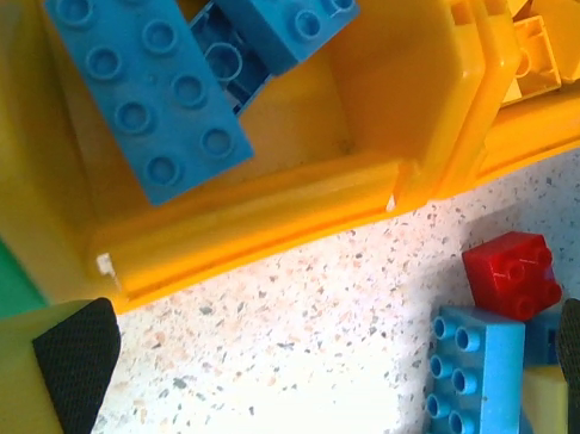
the blue-filled bin at [308, 204] approach depth from the fingertips (millimeters): 54
lateral gap from the jaws to the blue-filled bin at [308, 204] (millimeters; use signs: + is right): -9
